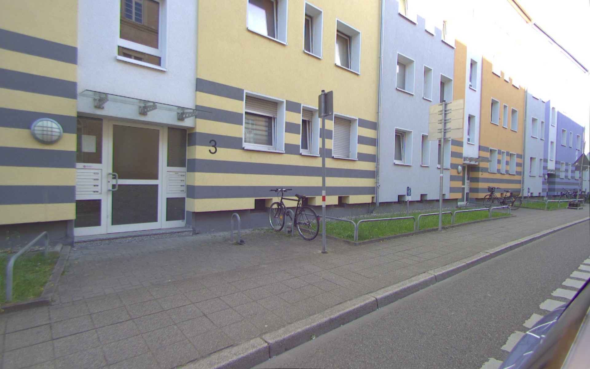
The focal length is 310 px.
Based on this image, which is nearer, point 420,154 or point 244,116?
point 244,116

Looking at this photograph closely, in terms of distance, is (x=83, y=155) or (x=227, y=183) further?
(x=227, y=183)

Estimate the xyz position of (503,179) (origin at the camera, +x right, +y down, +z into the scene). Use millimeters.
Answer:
(12871, -94, 18516)

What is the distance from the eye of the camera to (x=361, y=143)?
10.3 metres

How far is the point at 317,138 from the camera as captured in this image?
9.01 metres

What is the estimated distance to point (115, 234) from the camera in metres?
5.78

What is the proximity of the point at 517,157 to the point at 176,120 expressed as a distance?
73.1ft

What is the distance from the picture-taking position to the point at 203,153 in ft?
21.8

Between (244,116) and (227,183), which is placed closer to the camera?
(227,183)

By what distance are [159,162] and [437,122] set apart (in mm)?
7465

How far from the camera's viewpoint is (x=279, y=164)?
8.01 m

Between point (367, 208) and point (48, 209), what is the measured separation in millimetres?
8970

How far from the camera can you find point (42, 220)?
4829mm

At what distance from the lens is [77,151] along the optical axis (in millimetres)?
5517

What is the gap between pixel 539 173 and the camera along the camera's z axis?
22.5 m

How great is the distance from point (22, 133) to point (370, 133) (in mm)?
9165

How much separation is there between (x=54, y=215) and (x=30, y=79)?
2.06 m

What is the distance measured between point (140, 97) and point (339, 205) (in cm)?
663

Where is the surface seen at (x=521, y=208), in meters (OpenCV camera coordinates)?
(11.68, 1.34, 15.47)

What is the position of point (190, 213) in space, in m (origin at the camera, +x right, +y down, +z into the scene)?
(-2.22, 0.69, 6.72)

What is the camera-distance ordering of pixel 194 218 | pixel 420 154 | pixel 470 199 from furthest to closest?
pixel 470 199 → pixel 420 154 → pixel 194 218

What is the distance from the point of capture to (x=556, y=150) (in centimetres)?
2486

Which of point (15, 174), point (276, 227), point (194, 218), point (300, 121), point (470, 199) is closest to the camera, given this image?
point (15, 174)
